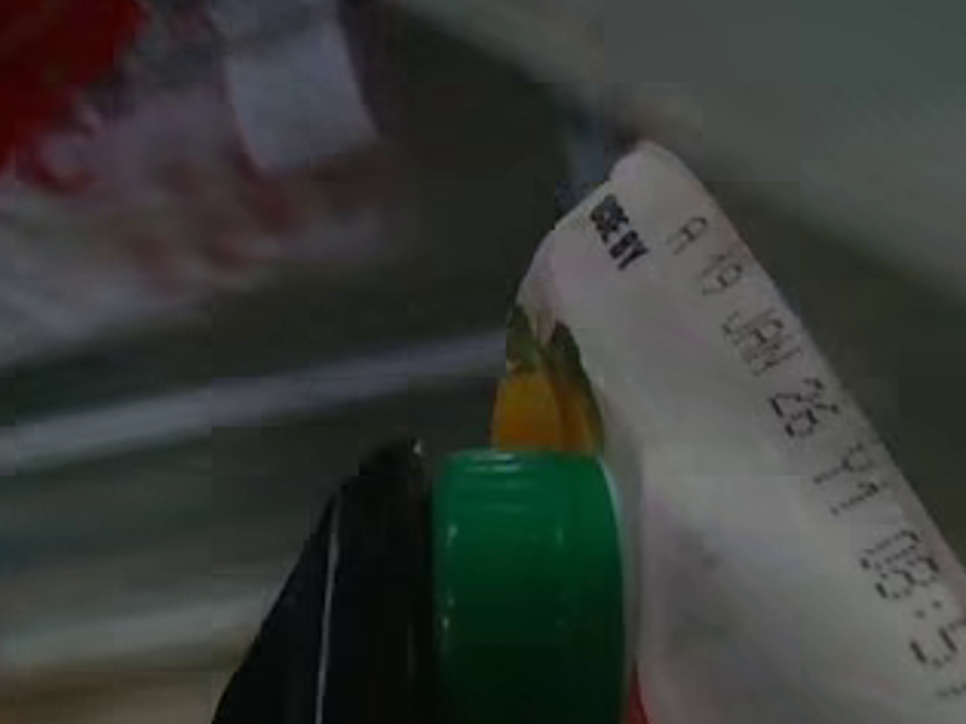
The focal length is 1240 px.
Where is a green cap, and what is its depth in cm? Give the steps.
Location: (525, 523)
Edge pixels: (437, 651), (624, 651)
Span in pixels = 624 - 437 = 187 px
Actual span ≈ 1.2 cm
Distance = focal length × actual span / span in pixels = 1240 × 1.2 / 187 = 8.0 cm
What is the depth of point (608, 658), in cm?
7.6
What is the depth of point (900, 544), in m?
0.065
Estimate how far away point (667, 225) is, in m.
0.089
